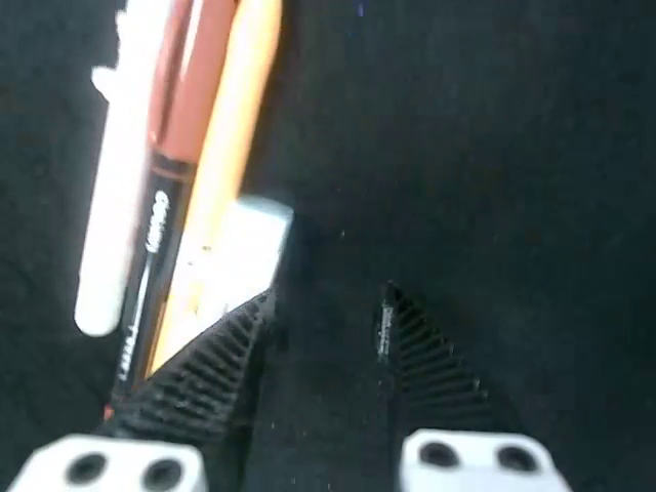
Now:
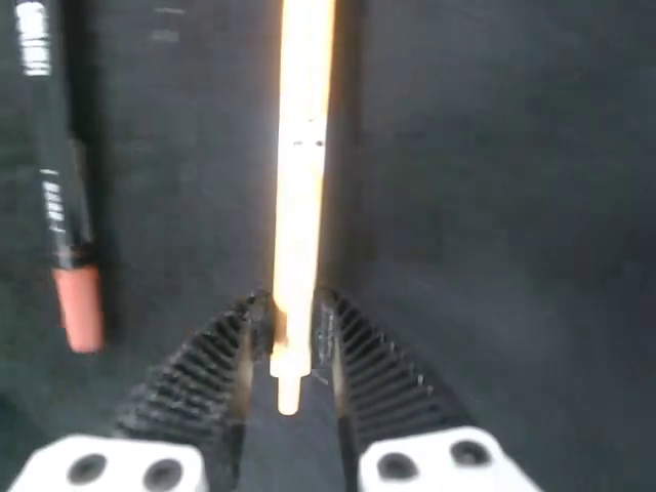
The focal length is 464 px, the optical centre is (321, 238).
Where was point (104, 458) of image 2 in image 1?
on the gripper
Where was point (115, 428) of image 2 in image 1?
on the gripper
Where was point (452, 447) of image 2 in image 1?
on the gripper
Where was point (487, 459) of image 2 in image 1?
on the gripper
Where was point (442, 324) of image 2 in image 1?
hidden
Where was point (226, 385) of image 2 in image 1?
on the gripper
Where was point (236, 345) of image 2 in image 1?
on the gripper
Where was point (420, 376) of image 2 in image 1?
on the gripper
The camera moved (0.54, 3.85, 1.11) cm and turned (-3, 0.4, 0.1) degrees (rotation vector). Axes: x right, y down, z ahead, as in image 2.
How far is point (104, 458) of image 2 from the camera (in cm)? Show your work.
In image 1: it moves with the camera, so can't triangulate
Depth by eye ~ 7.3 cm
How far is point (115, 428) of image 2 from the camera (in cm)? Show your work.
In image 1: it moves with the camera, so can't triangulate
Depth by eye ~ 7.9 cm
